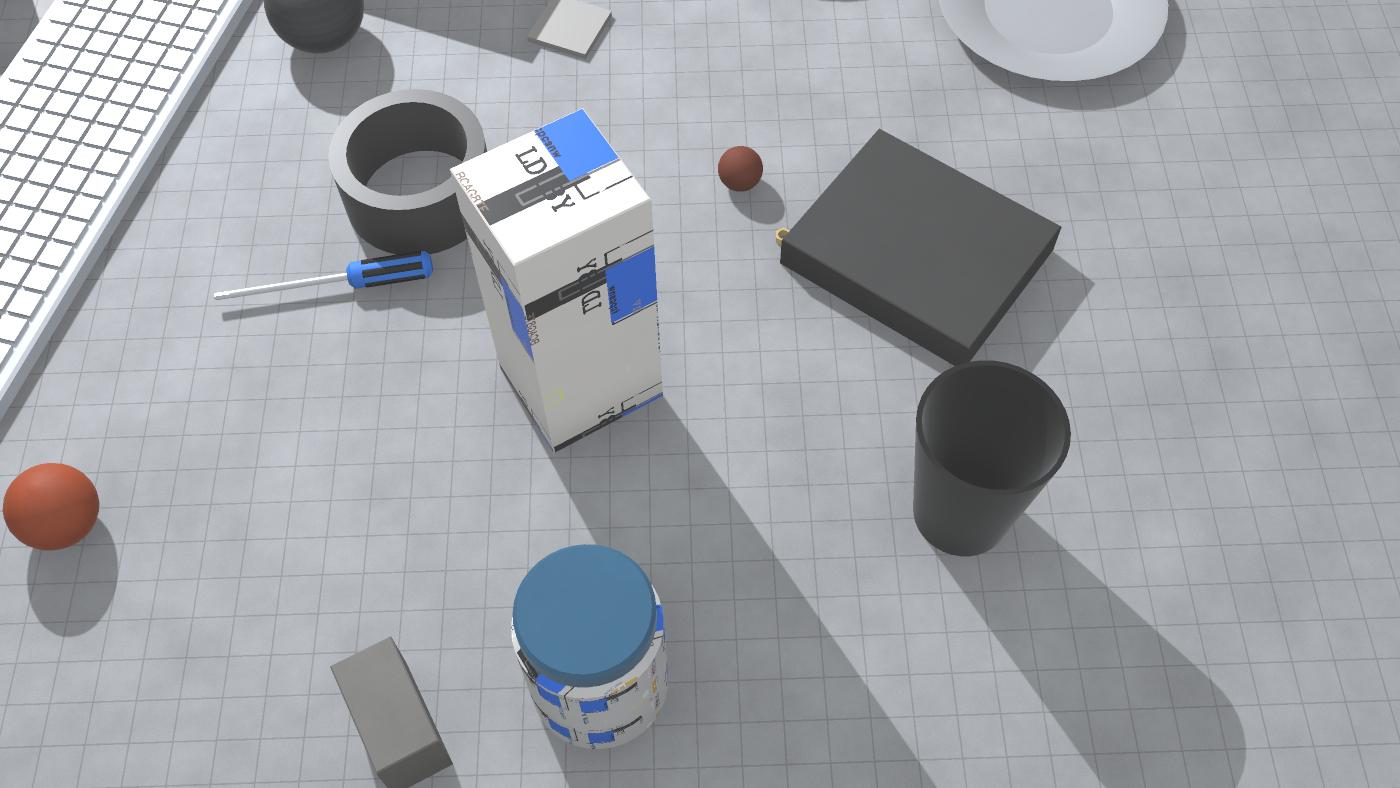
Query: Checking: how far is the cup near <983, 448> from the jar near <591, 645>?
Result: 26.7 cm.
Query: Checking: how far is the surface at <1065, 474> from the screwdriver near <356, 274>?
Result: 44.7 cm.
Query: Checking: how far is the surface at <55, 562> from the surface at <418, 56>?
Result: 41.8 cm.
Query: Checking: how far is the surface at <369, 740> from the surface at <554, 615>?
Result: 12.4 cm.
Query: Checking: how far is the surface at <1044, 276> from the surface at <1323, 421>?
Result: 18.6 cm.
